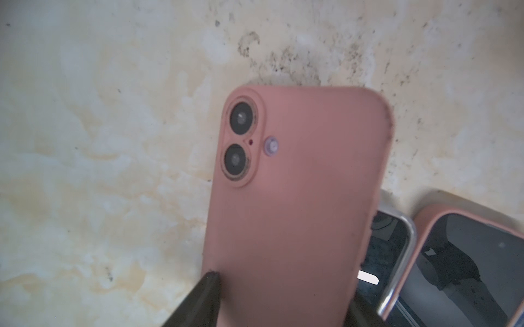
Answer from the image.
To touch the pink-cased phone at pixel (434, 211), the robot must shift its gripper 4 inches right, 1 inch up and 1 inch forward.
